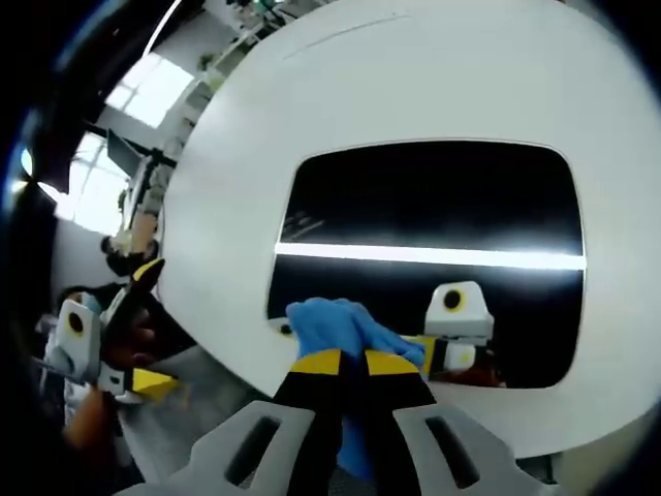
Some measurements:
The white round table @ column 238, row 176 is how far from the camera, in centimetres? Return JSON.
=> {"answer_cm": 26.4}
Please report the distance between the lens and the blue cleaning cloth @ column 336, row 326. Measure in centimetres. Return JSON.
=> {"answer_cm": 11.4}
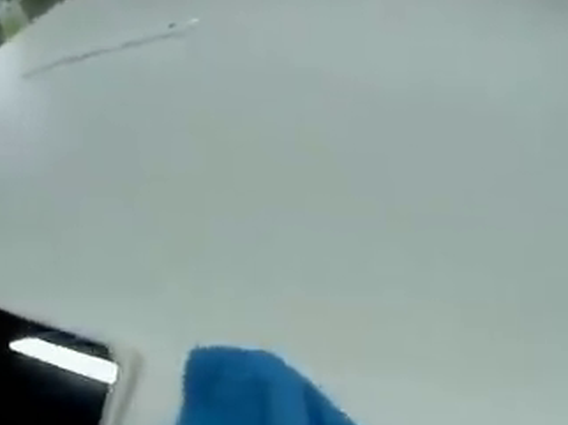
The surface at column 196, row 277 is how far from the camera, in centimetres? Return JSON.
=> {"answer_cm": 18.1}
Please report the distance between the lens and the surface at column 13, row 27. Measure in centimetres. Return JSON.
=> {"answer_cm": 265.9}
